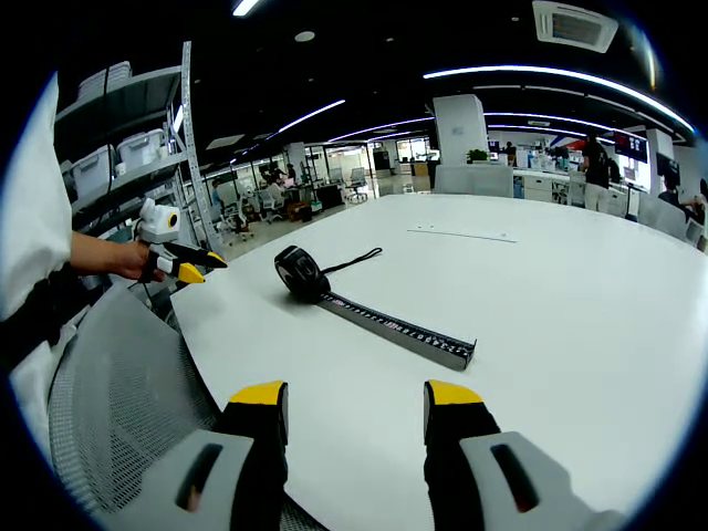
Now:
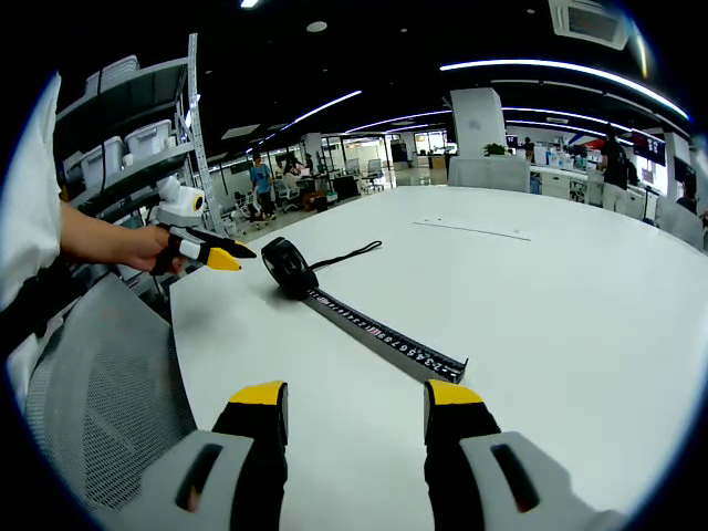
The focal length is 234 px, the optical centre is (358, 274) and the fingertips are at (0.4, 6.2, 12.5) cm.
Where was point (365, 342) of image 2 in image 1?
[387, 336]
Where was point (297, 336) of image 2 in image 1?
[314, 337]
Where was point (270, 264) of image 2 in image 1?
[284, 271]
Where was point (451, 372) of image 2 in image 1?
[463, 351]
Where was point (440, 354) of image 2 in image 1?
[452, 339]
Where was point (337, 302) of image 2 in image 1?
[353, 303]
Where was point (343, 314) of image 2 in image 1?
[360, 313]
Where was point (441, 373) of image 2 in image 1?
[456, 353]
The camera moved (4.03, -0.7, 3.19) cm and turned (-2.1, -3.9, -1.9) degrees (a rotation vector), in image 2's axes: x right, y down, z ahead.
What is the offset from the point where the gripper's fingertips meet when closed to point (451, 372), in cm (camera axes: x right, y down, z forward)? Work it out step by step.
Match in image 1: (463, 351)
Lens distortion: too large to triangulate
Depth: about 17.0 cm
Right of the camera: about 7.7 cm
Down from the camera: about 8.0 cm
Offset = (right, down, depth) - fingertips = (7.7, 8.0, 17.0) - (0.4, 6.2, 12.5) = (7.3, 1.8, 4.5) cm
Between the fingers? no
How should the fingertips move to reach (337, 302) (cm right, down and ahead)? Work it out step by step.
Match in image 1: (353, 303)
Lens distortion: small
With the camera's turn undone = (353, 303) rotated by (2.1, 3.9, 1.9) degrees = (368, 294)
Disparity in x = 368 - 337 = 31 px
Pixels from centre = 368 - 358 = 10 px
Depth = (focal length * move right - pixels from centre * move ahead) / disparity = (234 * 4.03 - 10 * 3.19) / 31 = (943.02 - 31.9) / 31 = 911.12 / 31 = 29.4 cm
Right of the camera = (x - centre x) * depth / focal length = (337 - 358) * 29.4 / 234 = -2.6 cm
Down from the camera = (y - centre y) * depth / focal length = (302 - 274) * 29.4 / 234 = 3.5 cm
Offset = (right, down, depth) - fingertips = (-2.6, 3.5, 29.4) - (0.4, 6.2, 12.5) = (-3.0, -2.7, 16.9) cm
Between the fingers? no
